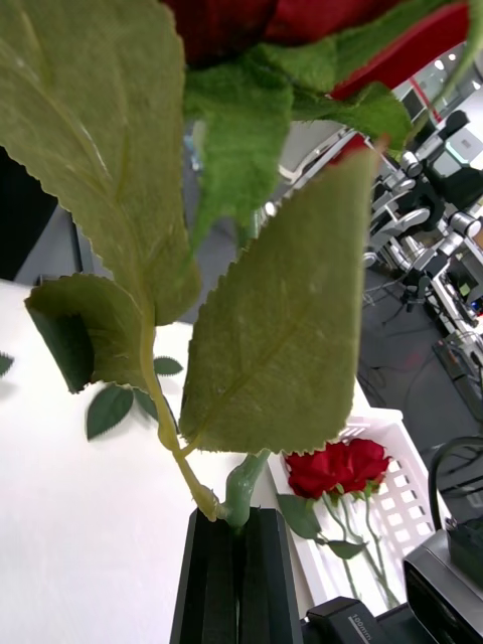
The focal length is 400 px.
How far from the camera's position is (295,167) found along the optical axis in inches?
122.47

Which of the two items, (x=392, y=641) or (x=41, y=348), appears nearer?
(x=392, y=641)

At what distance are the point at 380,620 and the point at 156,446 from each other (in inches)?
12.25

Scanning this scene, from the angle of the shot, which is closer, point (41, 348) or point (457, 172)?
point (41, 348)

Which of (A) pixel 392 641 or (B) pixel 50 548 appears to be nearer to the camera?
(A) pixel 392 641

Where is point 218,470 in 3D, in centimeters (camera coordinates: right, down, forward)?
(-2.6, 19.1, 50.7)

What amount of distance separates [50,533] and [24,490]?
44mm

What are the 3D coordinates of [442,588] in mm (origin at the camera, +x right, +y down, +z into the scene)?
(75, 99, 145)

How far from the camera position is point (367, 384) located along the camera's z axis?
2.783 metres

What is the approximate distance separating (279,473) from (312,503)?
0.183ft

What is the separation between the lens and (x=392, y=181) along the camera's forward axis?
2.264 metres

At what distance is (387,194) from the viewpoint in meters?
2.235

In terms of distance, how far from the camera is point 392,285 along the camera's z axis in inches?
168.91

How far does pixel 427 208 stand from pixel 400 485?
181.8cm

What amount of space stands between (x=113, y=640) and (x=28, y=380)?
0.248m

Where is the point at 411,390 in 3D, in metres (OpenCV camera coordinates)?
(1.427, 0.573, 3.267)

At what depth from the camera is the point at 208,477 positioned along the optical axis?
1.608ft

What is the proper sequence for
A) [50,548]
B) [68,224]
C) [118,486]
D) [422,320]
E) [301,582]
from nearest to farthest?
[50,548]
[118,486]
[301,582]
[68,224]
[422,320]

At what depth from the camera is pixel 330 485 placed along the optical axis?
50.4 centimetres

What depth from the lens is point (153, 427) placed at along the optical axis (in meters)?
0.478

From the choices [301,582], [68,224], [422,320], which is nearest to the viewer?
[301,582]

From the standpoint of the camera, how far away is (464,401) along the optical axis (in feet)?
12.868

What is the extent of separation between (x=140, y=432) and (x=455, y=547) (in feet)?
1.223
